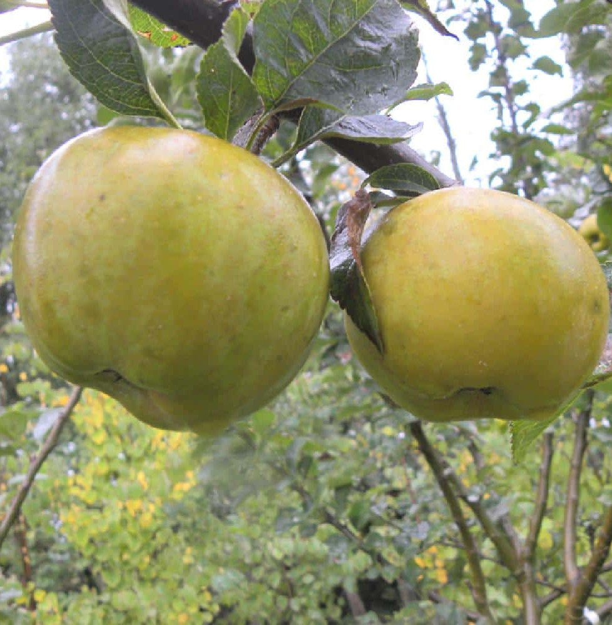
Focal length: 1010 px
The dark green leaf at <351, 267> is how far from the camera? 30.3 cm
What depth would a depth sensor at the camera report for the yellow-green apple at <482, 307>? 28.2 cm
How far into the scene is the apple at <168, 274>, counting from the camera? 25.8 cm
Checking: how far is the point at <246, 315> from my camera right now? 26.5 cm
what depth is the point at <531, 262> at 28.7 cm
